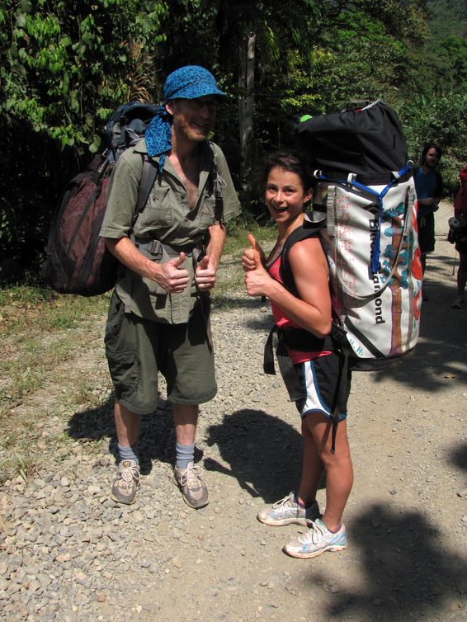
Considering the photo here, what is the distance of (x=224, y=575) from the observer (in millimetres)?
2762

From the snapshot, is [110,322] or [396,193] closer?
[396,193]

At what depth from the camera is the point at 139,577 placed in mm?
2746

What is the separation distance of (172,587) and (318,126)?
2099mm

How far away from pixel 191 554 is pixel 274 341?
9.31 ft

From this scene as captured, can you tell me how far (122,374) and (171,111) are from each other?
4.28 ft

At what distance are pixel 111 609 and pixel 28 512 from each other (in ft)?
2.65

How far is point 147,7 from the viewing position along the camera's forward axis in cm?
702

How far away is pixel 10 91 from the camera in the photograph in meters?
6.15

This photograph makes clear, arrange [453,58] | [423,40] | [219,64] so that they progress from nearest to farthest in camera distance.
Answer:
[219,64] < [423,40] < [453,58]

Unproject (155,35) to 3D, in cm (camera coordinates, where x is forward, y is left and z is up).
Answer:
(763, 101, 356)

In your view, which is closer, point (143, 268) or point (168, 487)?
point (143, 268)

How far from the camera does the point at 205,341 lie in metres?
3.13

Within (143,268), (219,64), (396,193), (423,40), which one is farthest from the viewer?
(423,40)

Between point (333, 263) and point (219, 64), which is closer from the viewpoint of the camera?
point (333, 263)

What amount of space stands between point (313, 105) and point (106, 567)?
16.0m

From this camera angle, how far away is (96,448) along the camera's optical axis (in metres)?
3.73

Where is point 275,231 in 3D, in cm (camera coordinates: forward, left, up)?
(1259, -90, 170)

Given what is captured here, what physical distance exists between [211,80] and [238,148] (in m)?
12.6

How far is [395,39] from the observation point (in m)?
24.9

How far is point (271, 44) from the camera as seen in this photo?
12861 mm

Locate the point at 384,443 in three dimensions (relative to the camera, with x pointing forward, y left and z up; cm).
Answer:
(384, -98, -86)

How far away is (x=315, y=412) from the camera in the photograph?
257 centimetres
